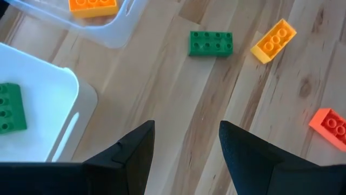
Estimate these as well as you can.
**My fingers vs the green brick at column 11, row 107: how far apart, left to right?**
left by 22.4 cm

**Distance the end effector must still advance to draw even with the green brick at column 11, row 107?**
11.2 cm

